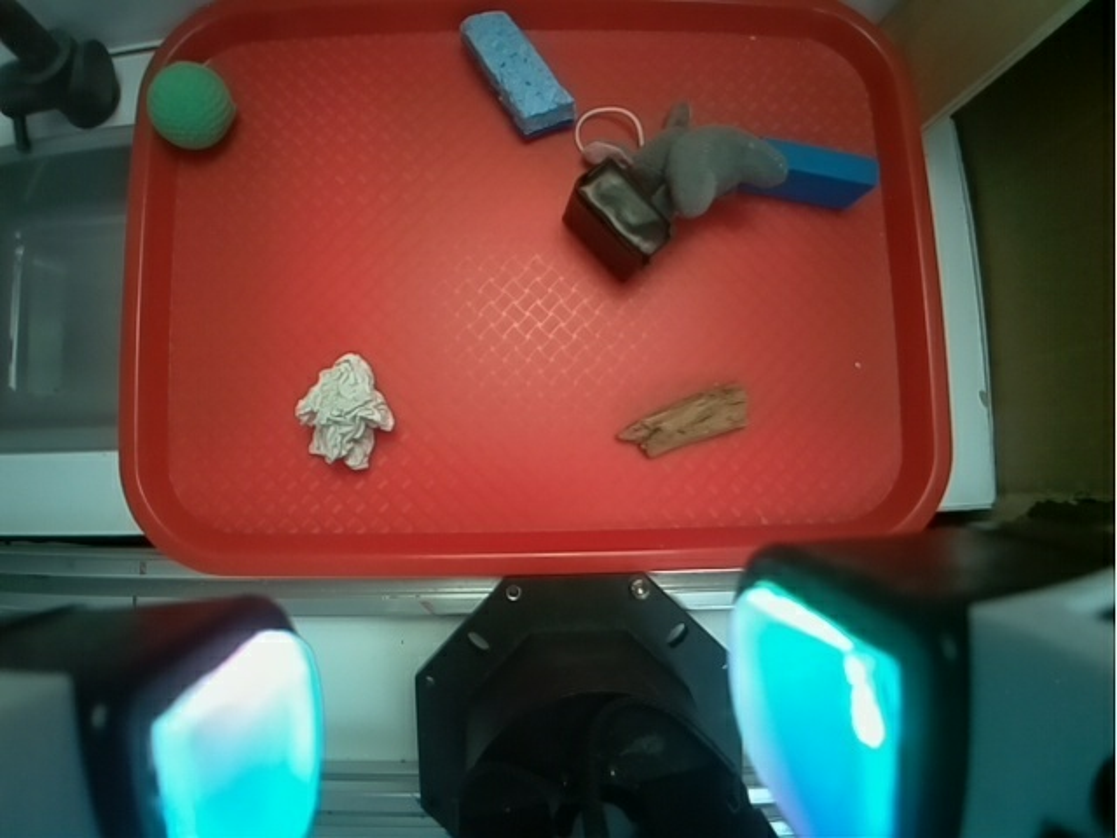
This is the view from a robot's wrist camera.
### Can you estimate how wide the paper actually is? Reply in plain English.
It's about 36 millimetres across.

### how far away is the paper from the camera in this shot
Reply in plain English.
255 millimetres.

